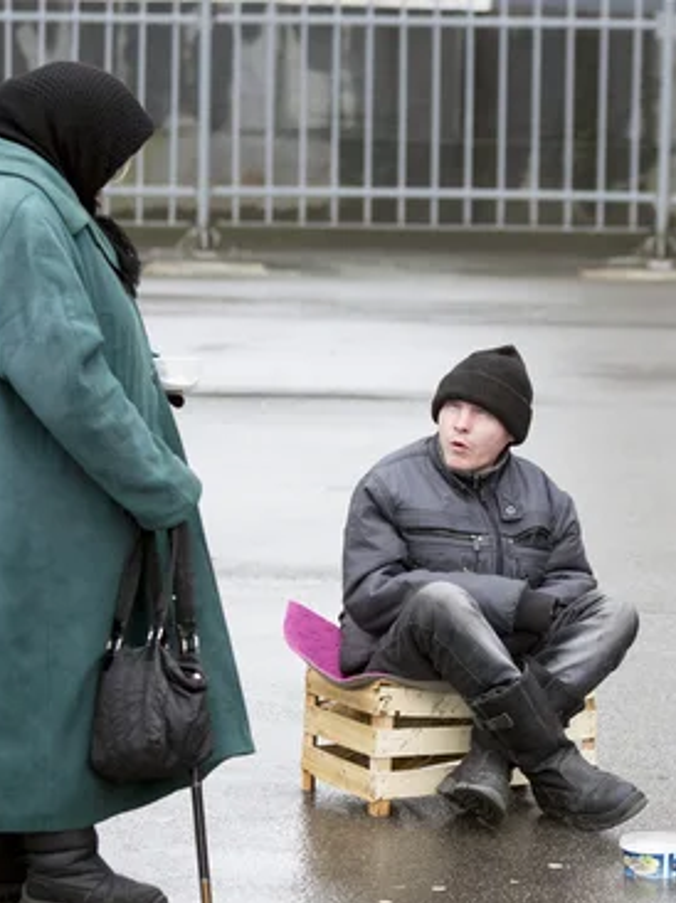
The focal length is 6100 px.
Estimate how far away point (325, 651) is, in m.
13.835
